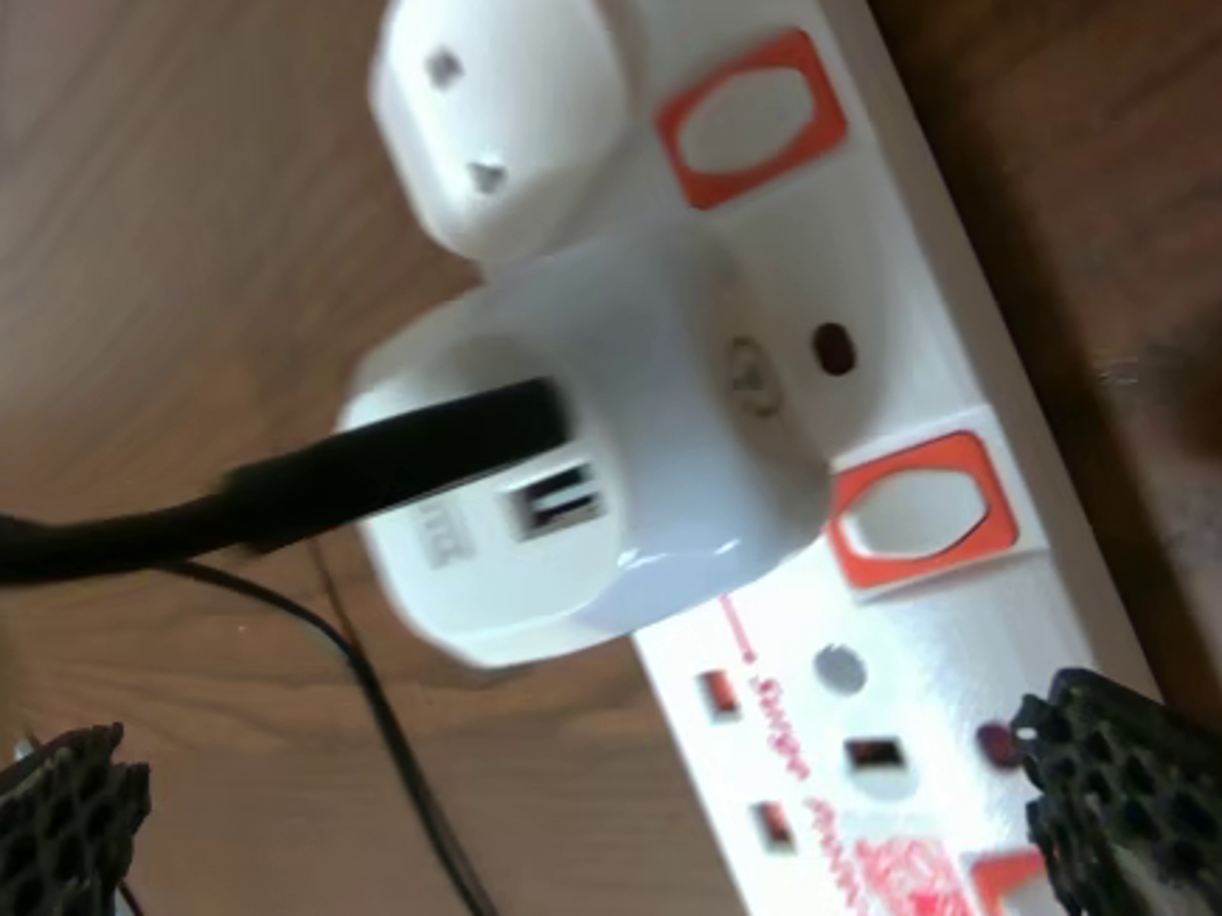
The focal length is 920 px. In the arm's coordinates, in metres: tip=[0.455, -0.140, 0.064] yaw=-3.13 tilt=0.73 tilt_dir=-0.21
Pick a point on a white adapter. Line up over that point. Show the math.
White adapter: at (554, 476)
Going straight down, the gripper lands at: (770, 616)
Error right in the picture ≈ -0.012 m
Error up in the picture ≈ 0.026 m
Picture right, in the arm's axes = (cos(yaw), sin(yaw)) = (cos(-3.13), sin(-3.13)) = (-1.000, -0.012)
Picture up, in the arm's axes = (-sin(yaw), cos(yaw)) = (0.012, -1.000)
Move = error right × picture right + error up × picture up = -0.012 × (-1.000, -0.012) + 0.026 × (0.012, -1.000) = (0.012, -0.026) m
Target = tip + move = (0.455, -0.140) + (0.012, -0.026) = (0.467, -0.166) m
Length of the move = √(0.012² + (-0.026)²) = 0.029 m
Lined up before moving (within 0.02 m)? 0.029 ≥ 0.02, so no
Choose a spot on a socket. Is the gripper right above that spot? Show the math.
Socket: at (976, 675)
Going straight down, the gripper lands at: (770, 616)
Error right in the picture ≈ 0.028 m
Error up in the picture ≈ 0.000 m
Picture right, in the arm's axes = (cos(yaw), sin(yaw)) = (cos(-3.13), sin(-3.13)) = (-1.000, -0.012)
Picture up, in the arm's axes = (-sin(yaw), cos(yaw)) = (0.012, -1.000)
Move = error right × picture right + error up × picture up = 0.028 × (-1.000, -0.012) + 0.000 × (0.012, -1.000) = (-0.028, 0.000) m
Target = tip + move = (0.455, -0.140) + (-0.028, 0.000) = (0.427, -0.140) m
Length of the move = √((-0.028)² + 0.000²) = 0.028 m
Lined up (within 0.02 m)? 0.028 ≥ 0.02, so no
